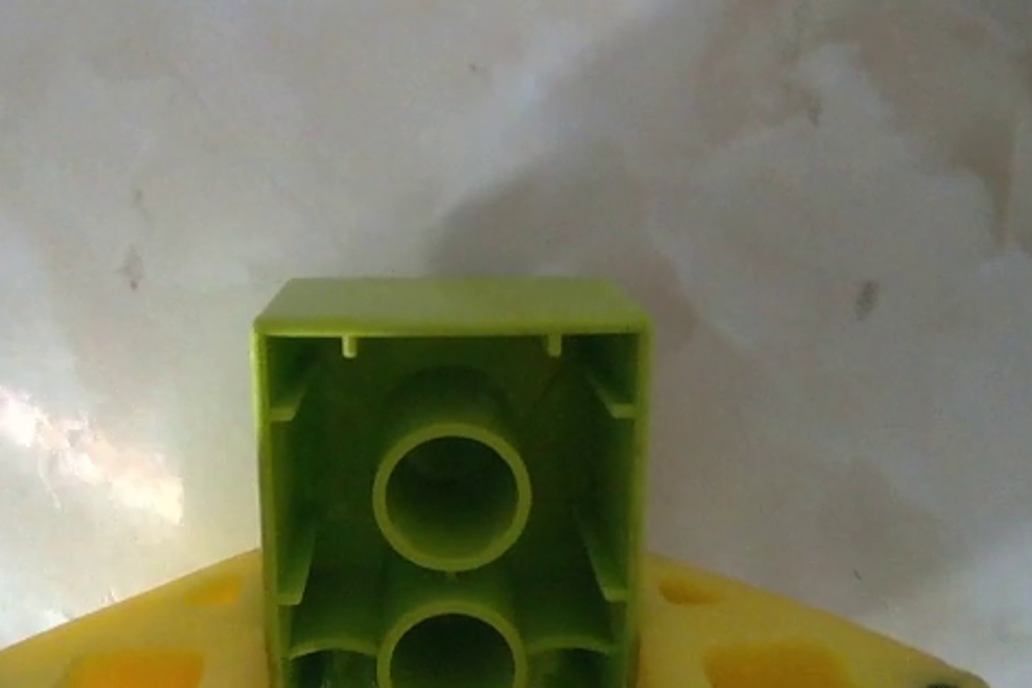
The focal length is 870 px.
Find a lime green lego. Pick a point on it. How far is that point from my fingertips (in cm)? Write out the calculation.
Where the fingertips would meet: at (435, 597), depth ≈ 9.3 cm
Lime green lego: at (452, 426), depth ≈ 7.2 cm
Ahead = object depth - fingertip depth = 7.2 - 9.3 = -2.1 cm
Right of the fingertips ≈ 0.1 cm
Down from the fingertips ≈ -2.2 cm
Straight-line distance = sqrt(ahead^2 + right^2 + down^2) = sqrt((-2.1)^2 + 0.1^2 + (-2.2)^2) = 3.0 cm
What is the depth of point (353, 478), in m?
0.085
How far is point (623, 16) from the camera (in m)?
0.088
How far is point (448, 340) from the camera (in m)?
0.084
